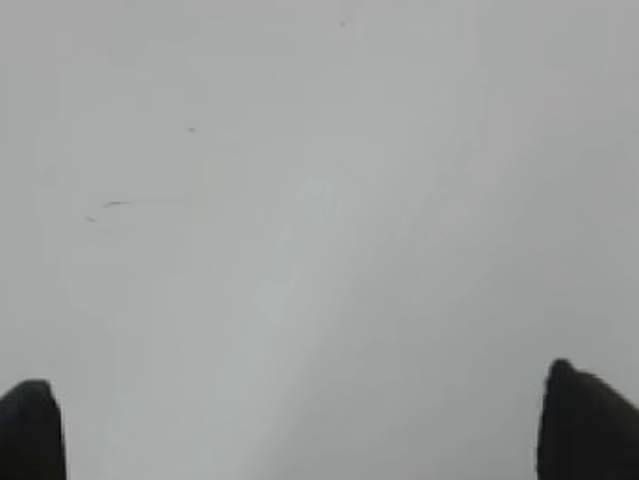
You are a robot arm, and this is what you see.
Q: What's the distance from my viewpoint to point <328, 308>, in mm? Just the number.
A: 343
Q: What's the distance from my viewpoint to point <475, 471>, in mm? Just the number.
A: 315
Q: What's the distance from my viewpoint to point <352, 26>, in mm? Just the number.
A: 414
